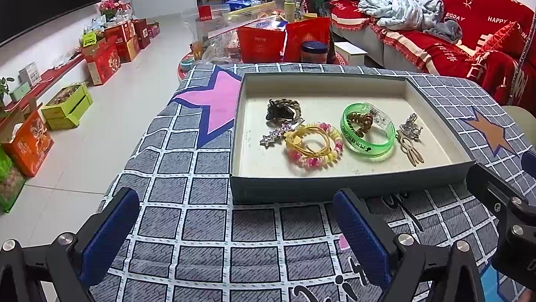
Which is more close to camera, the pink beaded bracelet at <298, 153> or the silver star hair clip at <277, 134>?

pink beaded bracelet

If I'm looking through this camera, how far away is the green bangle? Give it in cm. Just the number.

26.2

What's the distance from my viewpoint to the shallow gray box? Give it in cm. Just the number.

23.5

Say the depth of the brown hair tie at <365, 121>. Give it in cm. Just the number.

25.2

